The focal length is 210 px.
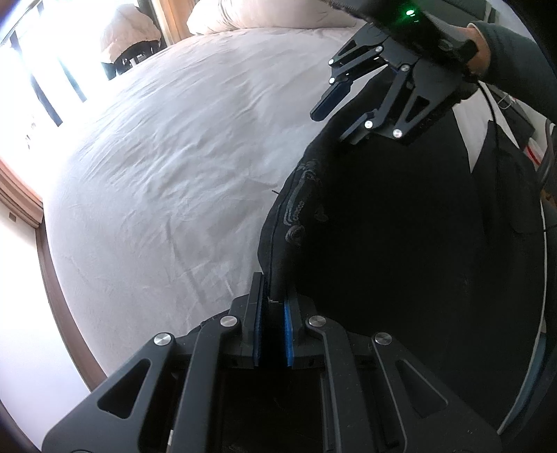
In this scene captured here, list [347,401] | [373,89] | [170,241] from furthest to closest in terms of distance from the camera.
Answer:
[170,241] > [373,89] > [347,401]

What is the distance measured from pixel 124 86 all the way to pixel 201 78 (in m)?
0.52

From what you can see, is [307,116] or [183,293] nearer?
[183,293]

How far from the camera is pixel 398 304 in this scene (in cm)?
17.1

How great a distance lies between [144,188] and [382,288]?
0.33 meters

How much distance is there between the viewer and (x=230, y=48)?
22.49 inches

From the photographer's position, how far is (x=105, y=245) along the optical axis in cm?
23.9

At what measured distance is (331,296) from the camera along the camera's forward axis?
17.5 centimetres

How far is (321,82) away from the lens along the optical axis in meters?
0.37

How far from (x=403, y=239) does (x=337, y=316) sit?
0.11m

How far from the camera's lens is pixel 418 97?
0.10m

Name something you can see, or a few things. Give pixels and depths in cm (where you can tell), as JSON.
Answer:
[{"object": "pillow", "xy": [264, 17]}, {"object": "wrinkled white bed sheet", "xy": [167, 167], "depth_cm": 28.6}, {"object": "black pants", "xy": [400, 227], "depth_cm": 20.2}, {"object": "bright window", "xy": [41, 70]}]

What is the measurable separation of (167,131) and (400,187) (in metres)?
0.39

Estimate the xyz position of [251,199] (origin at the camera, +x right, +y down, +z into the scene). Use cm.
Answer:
(-2.4, -2.9, 23.9)

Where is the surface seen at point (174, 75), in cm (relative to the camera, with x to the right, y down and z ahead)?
(-31.0, -47.6, 50.5)

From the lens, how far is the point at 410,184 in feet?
0.73

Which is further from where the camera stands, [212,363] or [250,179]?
[250,179]

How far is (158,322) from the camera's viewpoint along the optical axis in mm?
185
